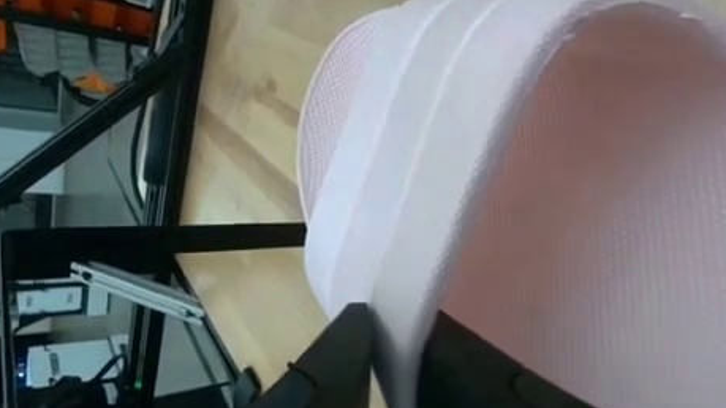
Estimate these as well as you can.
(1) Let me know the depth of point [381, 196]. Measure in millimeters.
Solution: Approximately 98 millimeters.
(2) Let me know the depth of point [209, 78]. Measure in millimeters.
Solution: Approximately 484 millimeters.
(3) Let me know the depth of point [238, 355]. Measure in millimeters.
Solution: Approximately 426 millimeters.
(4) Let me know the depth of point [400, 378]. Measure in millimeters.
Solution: Approximately 88 millimeters.
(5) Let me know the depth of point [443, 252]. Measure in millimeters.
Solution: Approximately 82 millimeters.
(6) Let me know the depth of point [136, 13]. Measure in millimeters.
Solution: Approximately 2125 millimeters.
